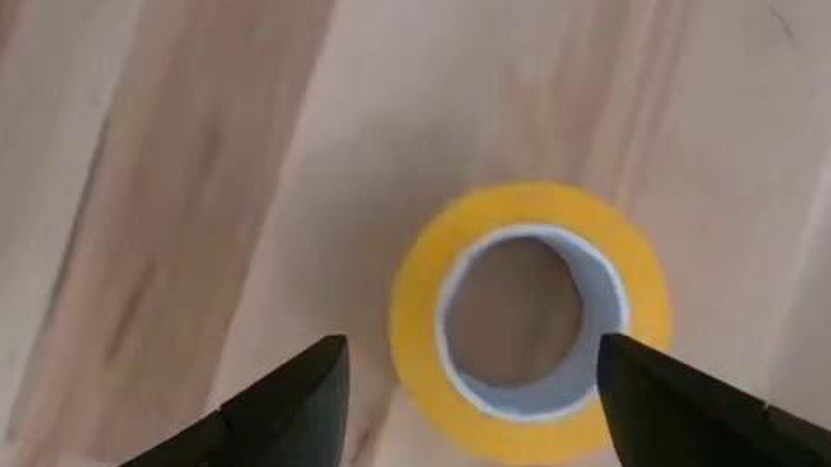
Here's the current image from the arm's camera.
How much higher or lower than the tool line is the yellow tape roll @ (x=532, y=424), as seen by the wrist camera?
down by 1.8 cm
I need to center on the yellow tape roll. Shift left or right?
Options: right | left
right
